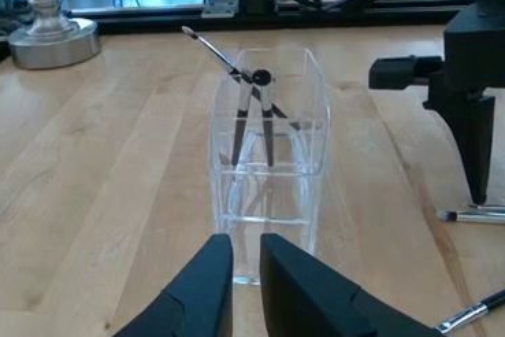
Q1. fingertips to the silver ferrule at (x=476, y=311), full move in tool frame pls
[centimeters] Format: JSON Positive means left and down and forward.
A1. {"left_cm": -13.4, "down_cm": 8.9, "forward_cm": 9.1}

